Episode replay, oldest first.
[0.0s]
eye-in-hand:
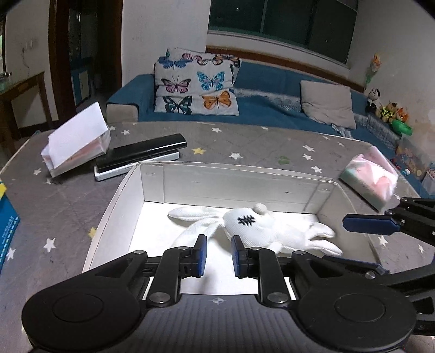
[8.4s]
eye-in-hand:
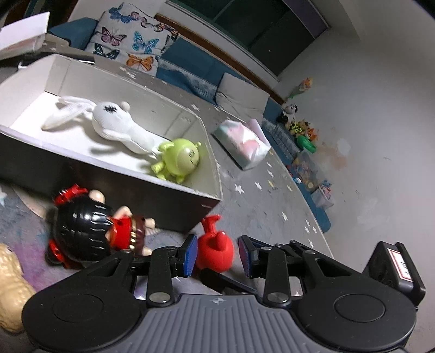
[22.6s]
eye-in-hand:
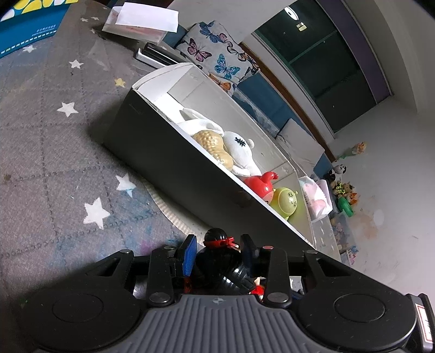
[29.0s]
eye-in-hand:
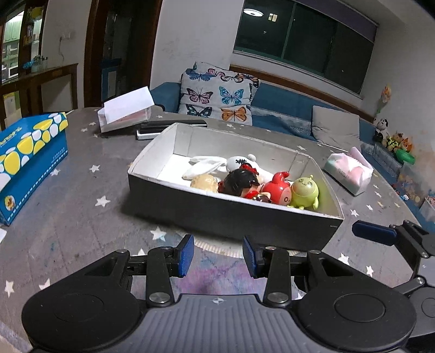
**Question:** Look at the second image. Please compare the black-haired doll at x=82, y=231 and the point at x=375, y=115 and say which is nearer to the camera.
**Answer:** the black-haired doll at x=82, y=231

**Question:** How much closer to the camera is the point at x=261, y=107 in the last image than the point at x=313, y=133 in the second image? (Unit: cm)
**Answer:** 33.5 centimeters

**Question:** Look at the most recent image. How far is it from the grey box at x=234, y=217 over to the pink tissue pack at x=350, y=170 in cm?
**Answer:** 36.1 centimeters

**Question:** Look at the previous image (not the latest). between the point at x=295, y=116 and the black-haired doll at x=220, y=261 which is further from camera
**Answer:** the point at x=295, y=116

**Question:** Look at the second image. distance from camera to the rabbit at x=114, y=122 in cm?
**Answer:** 20.9 centimeters

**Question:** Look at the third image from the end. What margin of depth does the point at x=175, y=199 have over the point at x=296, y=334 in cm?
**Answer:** 14.1 centimeters

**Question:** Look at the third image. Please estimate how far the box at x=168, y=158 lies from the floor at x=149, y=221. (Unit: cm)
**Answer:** 5.8 centimeters

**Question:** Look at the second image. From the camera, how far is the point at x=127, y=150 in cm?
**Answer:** 24.8 centimeters

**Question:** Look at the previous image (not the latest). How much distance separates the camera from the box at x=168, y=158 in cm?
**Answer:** 15.8 centimeters

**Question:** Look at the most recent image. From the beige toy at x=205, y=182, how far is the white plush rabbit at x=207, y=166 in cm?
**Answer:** 6.7 centimeters

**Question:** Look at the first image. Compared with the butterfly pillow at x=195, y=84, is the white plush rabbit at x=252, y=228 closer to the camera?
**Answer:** yes

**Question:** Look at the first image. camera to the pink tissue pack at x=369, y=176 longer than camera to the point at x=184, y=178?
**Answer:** yes

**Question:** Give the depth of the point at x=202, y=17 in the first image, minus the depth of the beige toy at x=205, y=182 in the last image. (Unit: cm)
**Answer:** 97.9 centimeters

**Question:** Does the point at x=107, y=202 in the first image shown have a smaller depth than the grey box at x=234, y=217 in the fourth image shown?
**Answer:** no

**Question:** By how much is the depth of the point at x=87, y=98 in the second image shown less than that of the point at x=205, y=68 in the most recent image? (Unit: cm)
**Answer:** 127.4 centimeters

